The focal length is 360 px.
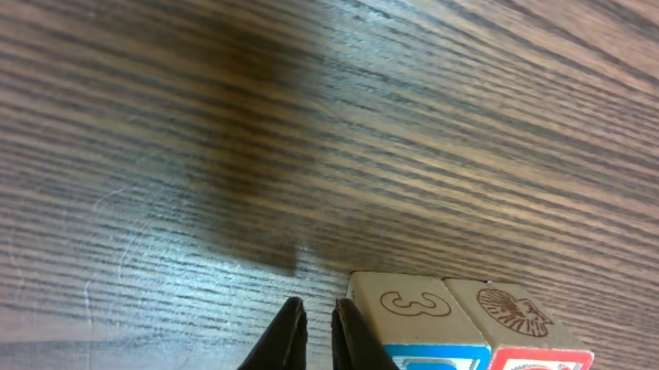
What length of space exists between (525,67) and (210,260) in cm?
10.2

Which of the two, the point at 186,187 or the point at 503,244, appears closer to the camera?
the point at 186,187

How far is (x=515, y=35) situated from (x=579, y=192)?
5.5 cm

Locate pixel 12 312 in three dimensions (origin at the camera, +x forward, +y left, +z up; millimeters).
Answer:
(97, 90, -36)

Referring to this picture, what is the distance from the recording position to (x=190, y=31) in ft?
0.267

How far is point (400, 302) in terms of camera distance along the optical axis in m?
0.099

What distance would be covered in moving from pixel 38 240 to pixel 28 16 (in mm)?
55

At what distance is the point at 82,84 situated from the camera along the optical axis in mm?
81

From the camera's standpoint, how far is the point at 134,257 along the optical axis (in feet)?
0.321

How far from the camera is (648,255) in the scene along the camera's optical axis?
5.04 inches

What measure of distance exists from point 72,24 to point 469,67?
95 millimetres

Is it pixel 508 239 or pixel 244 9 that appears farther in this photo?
pixel 508 239

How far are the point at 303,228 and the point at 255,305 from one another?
0.097 ft

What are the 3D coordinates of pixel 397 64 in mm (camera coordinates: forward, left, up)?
(92, -17, 31)

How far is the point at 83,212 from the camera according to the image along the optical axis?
0.091 metres

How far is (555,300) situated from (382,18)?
4.47 inches

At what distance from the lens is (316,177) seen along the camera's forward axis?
3.87 inches

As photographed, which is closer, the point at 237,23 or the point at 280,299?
the point at 237,23

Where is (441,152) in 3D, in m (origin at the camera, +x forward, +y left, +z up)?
(0.102, -0.031, 0.009)

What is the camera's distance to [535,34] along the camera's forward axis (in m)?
0.095

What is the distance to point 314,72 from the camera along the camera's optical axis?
0.089m
